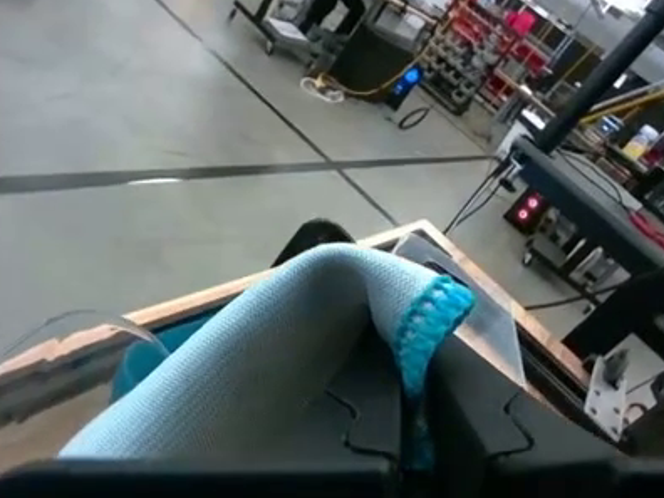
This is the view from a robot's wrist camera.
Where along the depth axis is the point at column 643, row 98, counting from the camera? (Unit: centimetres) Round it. 110
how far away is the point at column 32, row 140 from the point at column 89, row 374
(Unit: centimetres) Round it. 192
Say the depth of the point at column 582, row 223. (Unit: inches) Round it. 41
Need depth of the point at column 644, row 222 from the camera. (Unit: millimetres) 1090
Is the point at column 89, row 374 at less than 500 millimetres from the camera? yep
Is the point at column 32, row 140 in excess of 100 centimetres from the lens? yep
